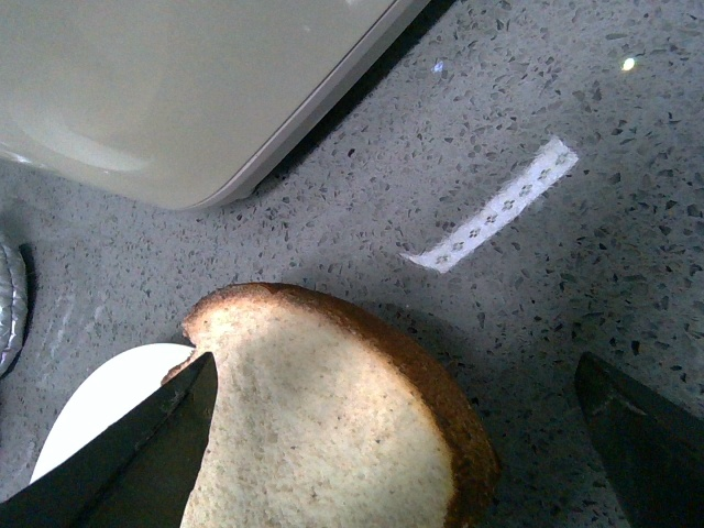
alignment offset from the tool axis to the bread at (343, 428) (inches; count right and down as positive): -0.4, 0.3
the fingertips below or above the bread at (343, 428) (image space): above
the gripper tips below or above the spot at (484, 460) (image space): above
